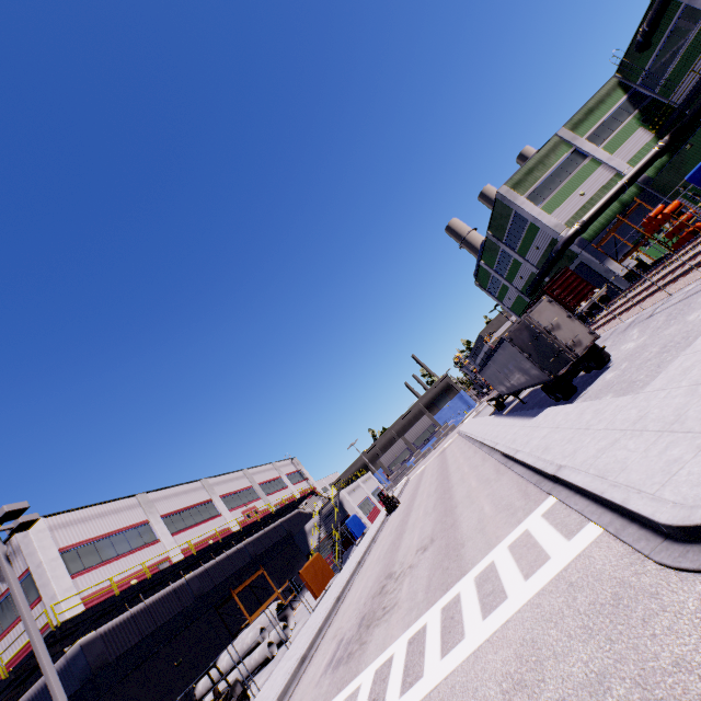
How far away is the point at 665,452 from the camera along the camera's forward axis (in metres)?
5.56

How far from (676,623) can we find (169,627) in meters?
26.7

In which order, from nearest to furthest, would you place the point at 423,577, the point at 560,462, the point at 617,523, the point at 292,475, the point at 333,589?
the point at 617,523 < the point at 560,462 < the point at 423,577 < the point at 333,589 < the point at 292,475

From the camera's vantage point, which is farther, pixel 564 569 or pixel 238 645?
pixel 238 645

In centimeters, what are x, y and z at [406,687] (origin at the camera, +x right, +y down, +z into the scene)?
(105, 624, 650)

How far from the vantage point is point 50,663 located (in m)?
10.1

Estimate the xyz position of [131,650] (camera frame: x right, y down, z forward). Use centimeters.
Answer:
(-1175, 1611, 1884)

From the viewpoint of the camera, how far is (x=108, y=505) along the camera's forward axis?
25.9 m

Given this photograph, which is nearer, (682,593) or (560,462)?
(682,593)

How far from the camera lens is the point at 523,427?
53.5ft

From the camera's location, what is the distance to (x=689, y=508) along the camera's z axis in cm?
417

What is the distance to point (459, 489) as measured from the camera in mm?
17891

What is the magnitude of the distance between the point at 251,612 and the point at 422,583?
2504 centimetres

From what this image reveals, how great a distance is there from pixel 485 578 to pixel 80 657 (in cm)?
2278

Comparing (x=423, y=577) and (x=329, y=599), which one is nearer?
(x=423, y=577)

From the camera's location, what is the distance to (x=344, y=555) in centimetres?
3591

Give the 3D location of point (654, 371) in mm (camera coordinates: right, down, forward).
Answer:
(9017, 634, 10398)

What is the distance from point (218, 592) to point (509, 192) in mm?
43242

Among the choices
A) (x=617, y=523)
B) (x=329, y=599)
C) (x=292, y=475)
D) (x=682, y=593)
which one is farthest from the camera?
(x=292, y=475)

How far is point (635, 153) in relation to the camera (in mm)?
32969

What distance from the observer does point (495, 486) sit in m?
12.9

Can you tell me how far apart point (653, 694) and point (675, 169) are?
131 feet

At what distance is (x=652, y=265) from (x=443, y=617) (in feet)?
107
